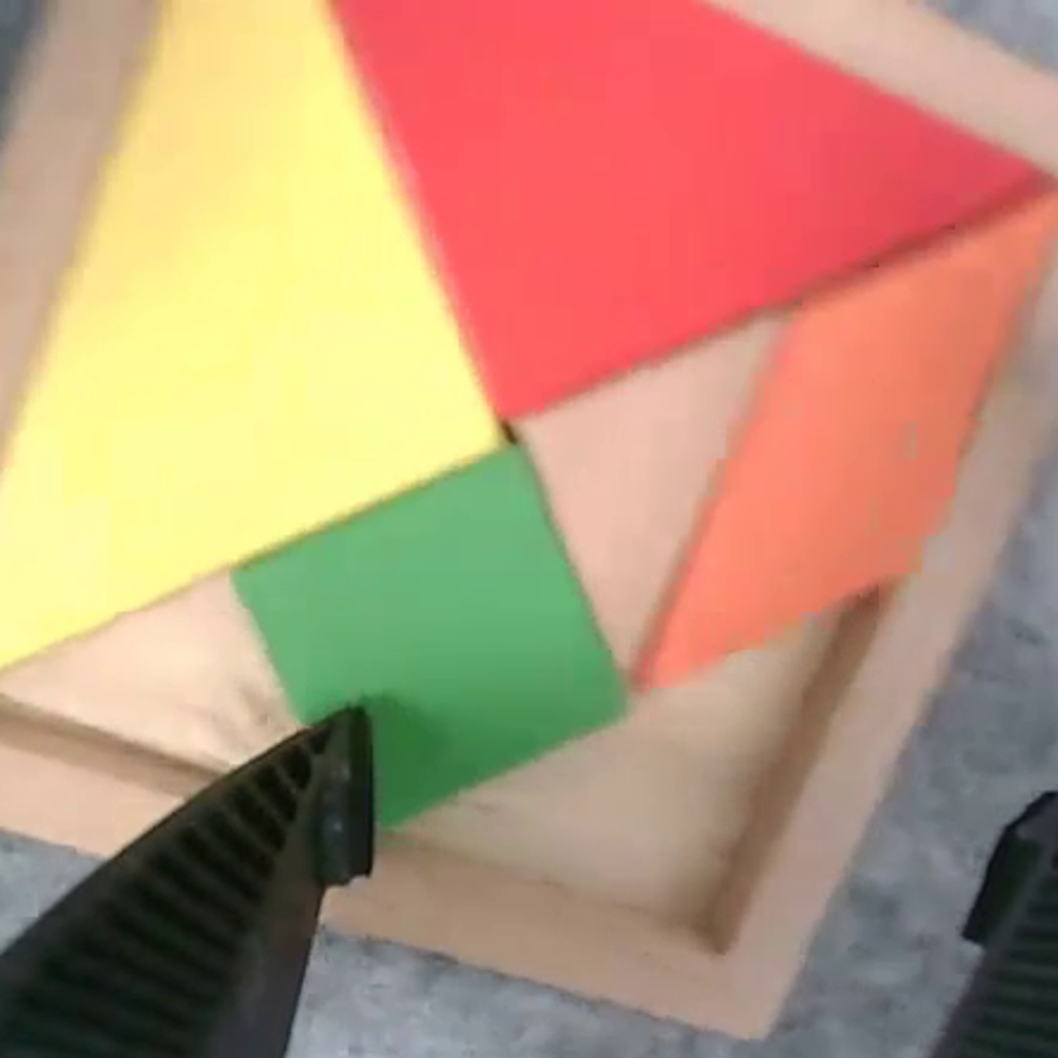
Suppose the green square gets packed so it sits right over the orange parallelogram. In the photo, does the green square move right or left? Right.
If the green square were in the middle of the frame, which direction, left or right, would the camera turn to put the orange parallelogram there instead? Right.
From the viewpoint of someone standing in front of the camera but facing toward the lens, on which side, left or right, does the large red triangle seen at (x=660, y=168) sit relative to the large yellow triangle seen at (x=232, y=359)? Left.
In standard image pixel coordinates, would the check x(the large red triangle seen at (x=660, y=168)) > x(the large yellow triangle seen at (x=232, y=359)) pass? Yes.
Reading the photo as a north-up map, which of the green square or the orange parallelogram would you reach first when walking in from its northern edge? The orange parallelogram.
